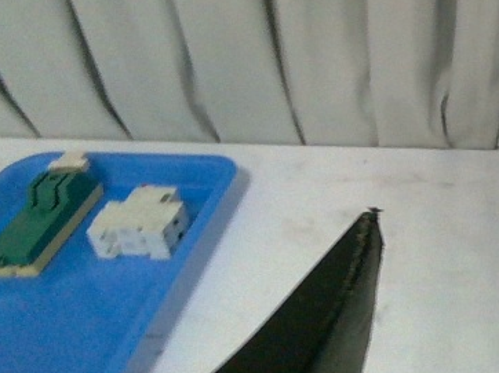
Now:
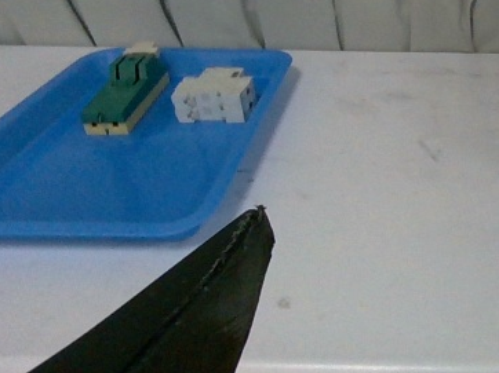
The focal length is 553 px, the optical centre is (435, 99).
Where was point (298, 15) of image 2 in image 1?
[249, 112]
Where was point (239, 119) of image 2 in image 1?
[163, 255]
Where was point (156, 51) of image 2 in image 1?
[85, 163]
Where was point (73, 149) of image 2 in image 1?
out of view
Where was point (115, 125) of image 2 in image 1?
[21, 267]
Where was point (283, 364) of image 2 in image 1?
out of view
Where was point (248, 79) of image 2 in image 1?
[178, 205]
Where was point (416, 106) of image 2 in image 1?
hidden
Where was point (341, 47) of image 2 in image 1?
[302, 141]
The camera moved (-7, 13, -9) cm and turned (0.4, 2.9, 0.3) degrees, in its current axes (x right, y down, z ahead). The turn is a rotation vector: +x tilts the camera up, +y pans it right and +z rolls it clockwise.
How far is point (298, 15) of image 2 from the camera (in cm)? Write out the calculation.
In image 1: (249, 112)
Lens distortion: small
With the camera's turn undone = (249, 112) rotated by (-0.4, -2.9, -0.3) degrees = (217, 117)
Shift in y = 117 - 15 = 102 px
Pixels from centre = 117 - 99 = 18 px
Depth = (focal length × move down - pixels from centre × move ahead) / shift = (553 × 13 - 18 × (-9)) / 102 = (7189 - (-162)) / 102 = 7351 / 102 = 72.1 cm
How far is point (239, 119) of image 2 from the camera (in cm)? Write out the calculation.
In image 1: (163, 255)
Lens distortion: small
With the camera's turn undone = (163, 255) rotated by (-0.4, -2.9, -0.3) degrees = (128, 265)
Shift in y = 265 - 119 = 146 px
Pixels from centre = 265 - 99 = 166 px
Depth = (focal length × move down - pixels from centre × move ahead) / shift = (553 × 13 - 166 × (-9)) / 146 = (7189 - (-1494)) / 146 = 8683 / 146 = 59.5 cm
